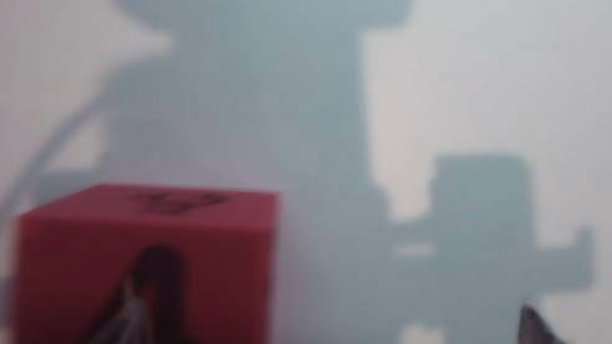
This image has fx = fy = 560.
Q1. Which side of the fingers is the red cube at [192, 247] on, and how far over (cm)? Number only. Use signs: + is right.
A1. -3.3

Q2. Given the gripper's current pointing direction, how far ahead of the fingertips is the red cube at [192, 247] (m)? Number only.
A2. 0.023

